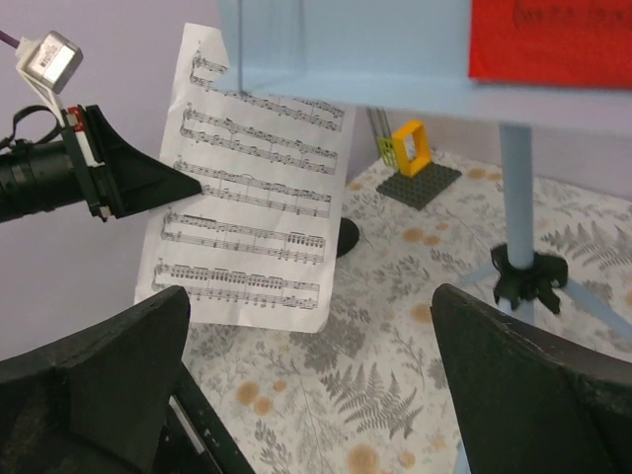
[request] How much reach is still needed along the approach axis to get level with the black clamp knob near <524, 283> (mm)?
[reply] 108
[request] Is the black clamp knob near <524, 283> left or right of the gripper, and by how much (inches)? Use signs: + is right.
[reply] 6.6
